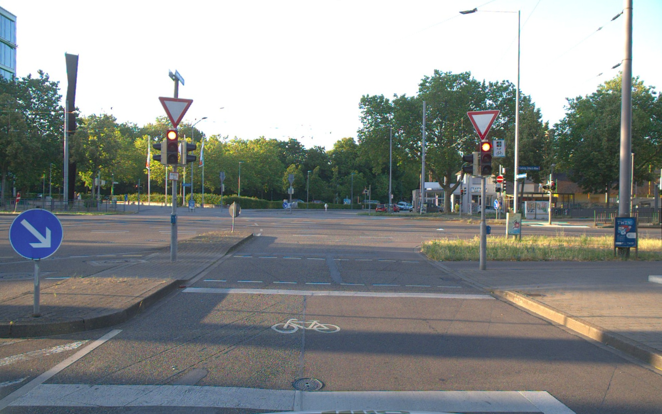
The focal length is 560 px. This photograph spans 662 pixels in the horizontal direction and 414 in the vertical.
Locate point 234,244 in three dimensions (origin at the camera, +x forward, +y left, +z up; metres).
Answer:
(17.98, 3.27, -1.27)

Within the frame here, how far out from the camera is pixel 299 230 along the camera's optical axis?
2835 centimetres

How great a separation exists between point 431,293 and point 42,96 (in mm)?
74416

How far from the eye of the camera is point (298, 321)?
7.66 metres

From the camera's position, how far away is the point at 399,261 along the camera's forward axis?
1602cm

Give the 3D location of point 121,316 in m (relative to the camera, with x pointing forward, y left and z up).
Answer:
(7.08, 2.74, -1.37)

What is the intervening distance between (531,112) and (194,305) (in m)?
56.5

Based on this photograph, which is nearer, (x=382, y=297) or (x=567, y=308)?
(x=567, y=308)

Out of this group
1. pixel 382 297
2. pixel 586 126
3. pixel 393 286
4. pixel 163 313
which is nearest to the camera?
pixel 163 313

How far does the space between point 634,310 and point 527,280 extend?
3989 mm

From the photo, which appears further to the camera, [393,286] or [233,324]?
[393,286]

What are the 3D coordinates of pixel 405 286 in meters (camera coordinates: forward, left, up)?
(11.04, -1.36, -1.57)

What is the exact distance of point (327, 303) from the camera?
9002 millimetres

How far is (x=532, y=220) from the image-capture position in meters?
39.3

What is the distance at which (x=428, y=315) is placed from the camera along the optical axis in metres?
8.08

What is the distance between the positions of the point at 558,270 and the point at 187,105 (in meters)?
10.0

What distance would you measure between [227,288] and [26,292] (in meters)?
3.38

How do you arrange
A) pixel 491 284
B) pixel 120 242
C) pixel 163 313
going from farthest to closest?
pixel 120 242 > pixel 491 284 > pixel 163 313

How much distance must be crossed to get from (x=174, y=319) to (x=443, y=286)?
5.81m

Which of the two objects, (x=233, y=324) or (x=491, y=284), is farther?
(x=491, y=284)

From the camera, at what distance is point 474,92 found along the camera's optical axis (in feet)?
223

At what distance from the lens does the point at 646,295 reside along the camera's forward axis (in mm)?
9395

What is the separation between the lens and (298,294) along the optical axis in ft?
32.0
